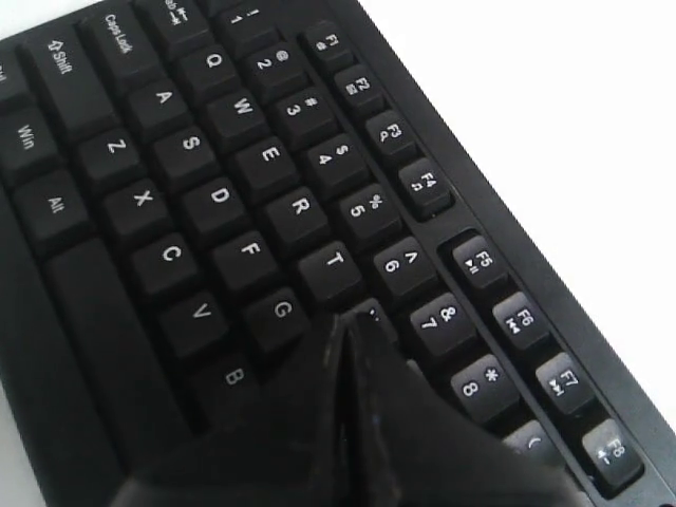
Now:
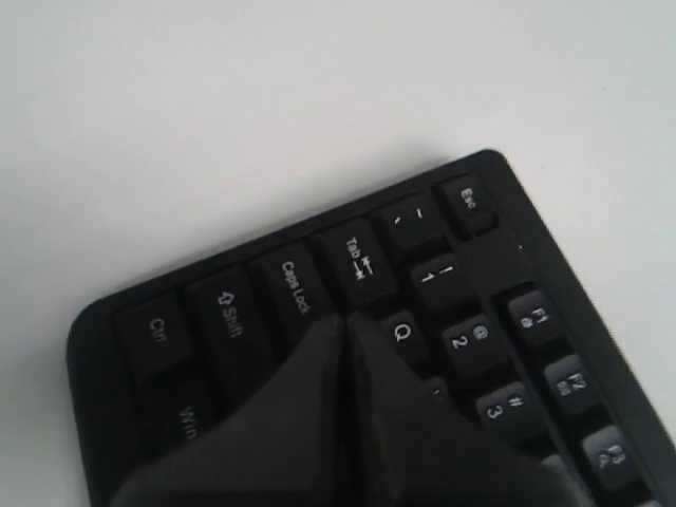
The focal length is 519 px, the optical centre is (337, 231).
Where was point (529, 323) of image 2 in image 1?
[322, 48]
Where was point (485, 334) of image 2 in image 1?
[285, 58]
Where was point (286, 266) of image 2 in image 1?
[109, 18]
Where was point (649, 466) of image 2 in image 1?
[420, 144]
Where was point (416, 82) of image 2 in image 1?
out of view
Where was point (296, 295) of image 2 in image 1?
[119, 40]
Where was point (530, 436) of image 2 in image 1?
[321, 128]
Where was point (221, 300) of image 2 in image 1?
[51, 47]
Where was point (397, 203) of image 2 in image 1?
out of view
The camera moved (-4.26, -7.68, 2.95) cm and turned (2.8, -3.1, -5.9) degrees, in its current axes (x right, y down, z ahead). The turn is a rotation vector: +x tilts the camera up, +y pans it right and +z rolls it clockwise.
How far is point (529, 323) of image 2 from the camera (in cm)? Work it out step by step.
Match in image 1: (322, 48)
Lens distortion: small
Corrected for the turn = (322, 48) rotated by (-2.8, 3.1, 5.9) degrees = (367, 77)
Disparity in y = 77 - 323 = -246 px
Pixels from centre = 77 - 231 = -154 px
Depth = (focal length * move down - pixels from centre * move ahead) / disparity = (519 * (-7.68) - (-154) * 2.95) / (-246) = (-3985.92 - (-454.3)) / (-246) = -3531.62 / (-246) = 14.4 cm
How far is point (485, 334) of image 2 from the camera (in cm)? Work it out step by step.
Match in image 1: (285, 58)
Lens distortion: small
Corrected for the turn = (285, 58) rotated by (-2.8, 3.1, 5.9) degrees = (330, 83)
Disparity in y = 83 - 334 = -251 px
Pixels from centre = 83 - 231 = -148 px
Depth = (focal length * move down - pixels from centre * move ahead) / disparity = (519 * (-7.68) - (-148) * 2.95) / (-251) = (-3985.92 - (-436.6)) / (-251) = -3549.32 / (-251) = 14.1 cm
